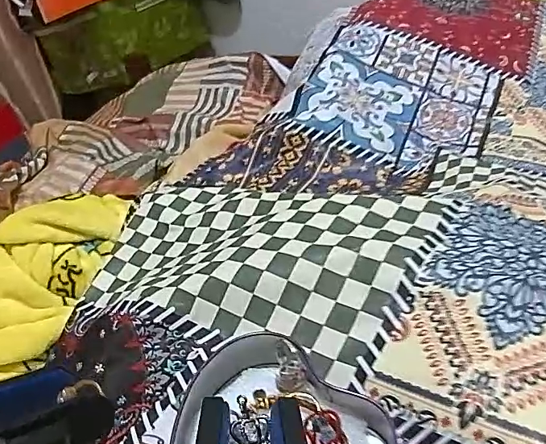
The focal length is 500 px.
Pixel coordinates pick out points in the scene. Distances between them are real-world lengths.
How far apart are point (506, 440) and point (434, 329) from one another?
6.9cm

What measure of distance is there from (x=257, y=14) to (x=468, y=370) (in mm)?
1643

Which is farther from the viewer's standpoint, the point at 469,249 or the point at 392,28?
the point at 392,28

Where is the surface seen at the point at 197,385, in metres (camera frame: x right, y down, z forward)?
(-0.034, 0.074, 0.216)

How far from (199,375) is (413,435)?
10.6 cm

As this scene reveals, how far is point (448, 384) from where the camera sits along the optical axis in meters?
0.216

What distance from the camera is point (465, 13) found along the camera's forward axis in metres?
0.593

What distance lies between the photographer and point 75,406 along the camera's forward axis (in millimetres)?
142

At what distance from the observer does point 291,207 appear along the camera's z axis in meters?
0.336

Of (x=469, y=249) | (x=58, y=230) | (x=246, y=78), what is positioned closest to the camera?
(x=469, y=249)

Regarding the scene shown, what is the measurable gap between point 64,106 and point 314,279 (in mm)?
1736

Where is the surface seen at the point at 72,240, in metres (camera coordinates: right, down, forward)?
(-0.205, 0.015, 0.482)

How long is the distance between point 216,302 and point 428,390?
0.128m

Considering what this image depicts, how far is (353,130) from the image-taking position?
0.504m

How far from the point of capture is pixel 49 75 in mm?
1653

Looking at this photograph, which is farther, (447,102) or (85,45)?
(85,45)

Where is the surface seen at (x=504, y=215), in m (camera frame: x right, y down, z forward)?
(0.152, -0.008, 0.303)

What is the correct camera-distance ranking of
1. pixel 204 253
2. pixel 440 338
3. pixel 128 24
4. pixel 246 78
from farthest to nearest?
pixel 128 24 → pixel 246 78 → pixel 204 253 → pixel 440 338

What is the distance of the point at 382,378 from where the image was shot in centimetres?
23.4

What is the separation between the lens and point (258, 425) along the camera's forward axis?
0.207 meters

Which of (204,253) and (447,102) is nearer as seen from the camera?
(204,253)

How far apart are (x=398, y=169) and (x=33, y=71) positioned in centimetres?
157.3

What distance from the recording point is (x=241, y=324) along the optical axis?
27.6cm
